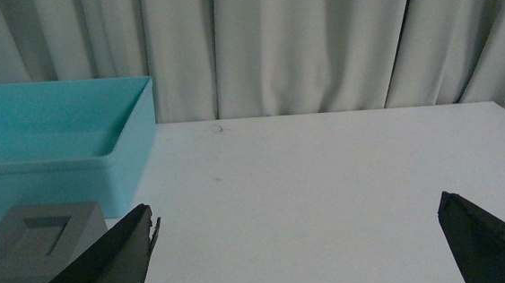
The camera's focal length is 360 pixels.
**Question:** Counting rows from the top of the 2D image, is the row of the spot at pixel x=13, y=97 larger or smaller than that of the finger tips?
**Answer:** The row number is smaller for the spot at pixel x=13, y=97.

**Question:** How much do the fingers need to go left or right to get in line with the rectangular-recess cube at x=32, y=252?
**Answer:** The side-to-side move that centers the gripper on the rectangular-recess cube at x=32, y=252 is 212 millimetres to the left.

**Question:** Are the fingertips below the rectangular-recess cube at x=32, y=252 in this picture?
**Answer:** Nope.

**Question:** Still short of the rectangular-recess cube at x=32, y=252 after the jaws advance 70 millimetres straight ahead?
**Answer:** Yep.

